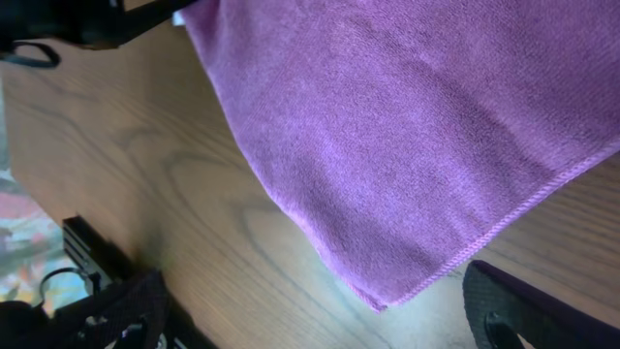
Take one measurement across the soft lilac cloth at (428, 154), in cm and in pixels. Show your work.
Physical size ≈ 21.3 cm
Edges: (244, 154), (610, 154)
Size in pixels = 610 − 244 = 366 px
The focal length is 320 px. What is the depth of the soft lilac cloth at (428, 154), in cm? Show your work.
Depth = focal length × physical size / size in pixels = 320 × 21.3 / 366 = 18.6 cm
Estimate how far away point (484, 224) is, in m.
0.16
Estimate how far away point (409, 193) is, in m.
0.18
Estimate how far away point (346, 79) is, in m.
0.20
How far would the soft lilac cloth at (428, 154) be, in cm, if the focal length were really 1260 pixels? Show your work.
Depth = focal length × physical size / size in pixels = 1260 × 21.3 / 366 = 73.3 cm
